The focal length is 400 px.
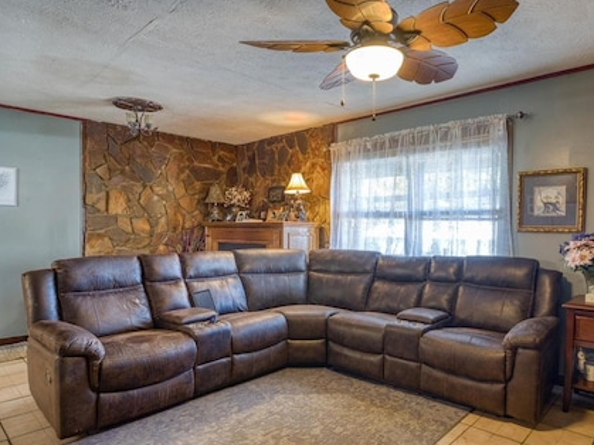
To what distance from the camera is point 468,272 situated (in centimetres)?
333

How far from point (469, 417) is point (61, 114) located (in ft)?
16.7

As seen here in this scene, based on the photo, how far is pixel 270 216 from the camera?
5.67 m

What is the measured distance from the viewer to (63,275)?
124 inches

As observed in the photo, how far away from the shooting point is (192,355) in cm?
294

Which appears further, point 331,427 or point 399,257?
point 399,257

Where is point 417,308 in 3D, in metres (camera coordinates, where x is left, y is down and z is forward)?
(-1.06, 0.75, 3.40)

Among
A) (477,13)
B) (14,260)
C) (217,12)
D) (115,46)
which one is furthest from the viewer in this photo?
(14,260)

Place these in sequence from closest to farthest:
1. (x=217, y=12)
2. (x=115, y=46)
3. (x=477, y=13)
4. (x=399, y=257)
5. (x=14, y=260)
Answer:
(x=477, y=13) → (x=217, y=12) → (x=115, y=46) → (x=399, y=257) → (x=14, y=260)

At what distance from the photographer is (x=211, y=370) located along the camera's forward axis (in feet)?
10.1

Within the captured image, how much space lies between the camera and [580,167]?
3.00m

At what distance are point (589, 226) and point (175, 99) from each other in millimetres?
3920

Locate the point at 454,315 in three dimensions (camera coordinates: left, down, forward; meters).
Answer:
(-1.34, 0.79, 3.24)

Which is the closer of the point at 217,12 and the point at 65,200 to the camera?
the point at 217,12

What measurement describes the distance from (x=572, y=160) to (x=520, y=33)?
46.7 inches

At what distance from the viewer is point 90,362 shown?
2.52 meters

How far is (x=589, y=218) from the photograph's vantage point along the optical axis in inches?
116

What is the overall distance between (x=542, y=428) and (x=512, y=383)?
0.32 m

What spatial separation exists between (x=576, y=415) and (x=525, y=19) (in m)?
2.58

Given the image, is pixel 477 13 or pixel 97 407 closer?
pixel 477 13

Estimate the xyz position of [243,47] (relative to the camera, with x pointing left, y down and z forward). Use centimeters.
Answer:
(36, -122, 293)

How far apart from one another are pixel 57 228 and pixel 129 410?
9.85 ft

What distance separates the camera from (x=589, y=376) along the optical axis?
2.55 m
